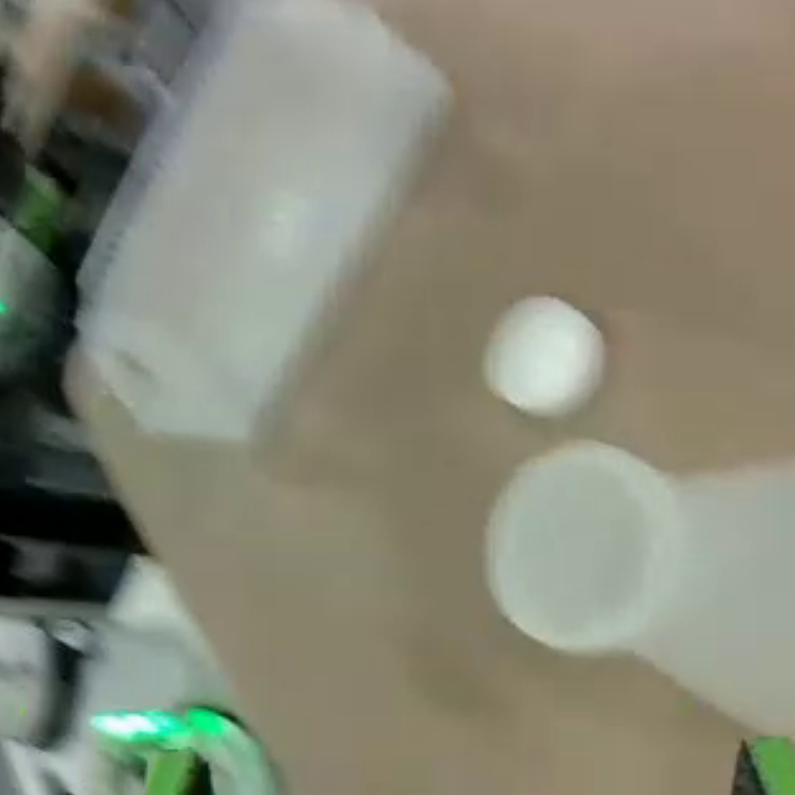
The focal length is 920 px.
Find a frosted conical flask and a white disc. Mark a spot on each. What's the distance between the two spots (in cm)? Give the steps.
Frosted conical flask: pixel (722, 580), depth ≈ 20.5 cm
White disc: pixel (544, 354), depth ≈ 42.9 cm
Gap across the image ≈ 9.6 cm
Depth gap = 42.9 - 20.5 = 22.4 cm
Total distance = √(gap across the image² + depth gap²) = √(9.6² + 22.4²) = 24.4 cm
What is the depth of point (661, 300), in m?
0.40
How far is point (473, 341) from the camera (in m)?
0.47
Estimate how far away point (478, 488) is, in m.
0.46
